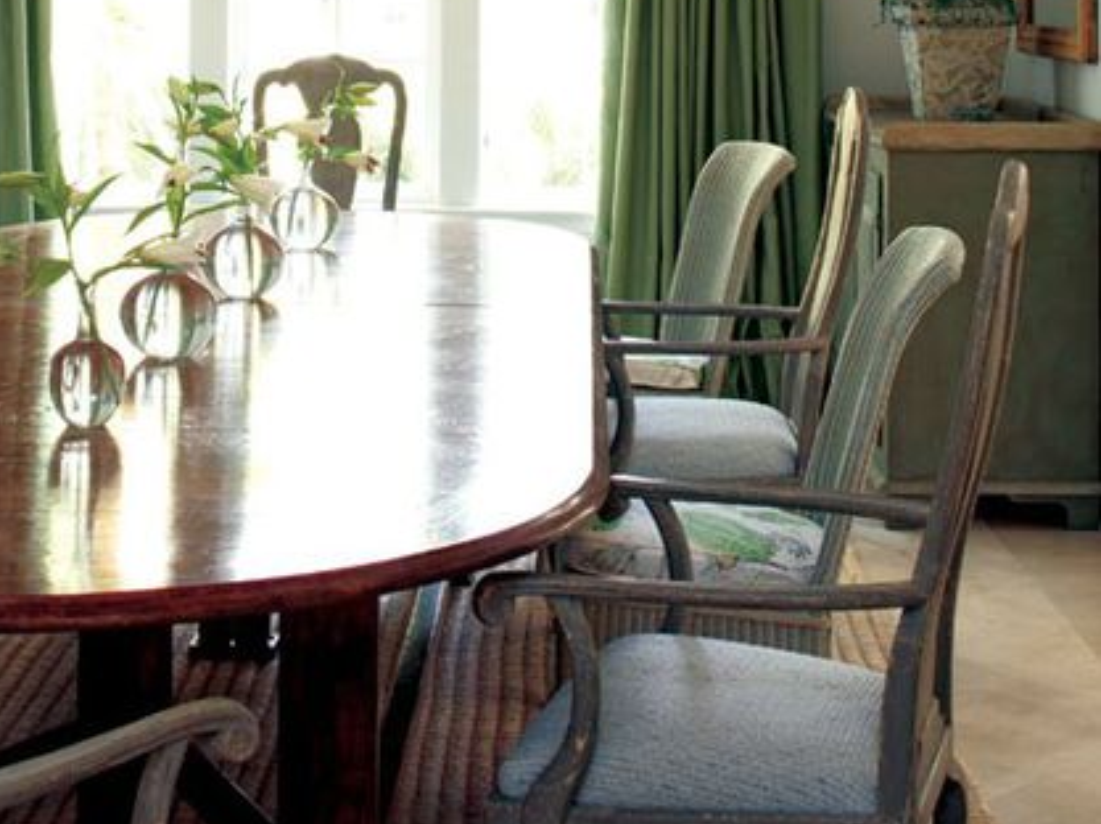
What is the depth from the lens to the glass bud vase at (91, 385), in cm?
246.7
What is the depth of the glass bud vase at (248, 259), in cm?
339.5
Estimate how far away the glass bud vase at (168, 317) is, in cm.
281.8
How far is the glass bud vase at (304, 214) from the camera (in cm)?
394.7
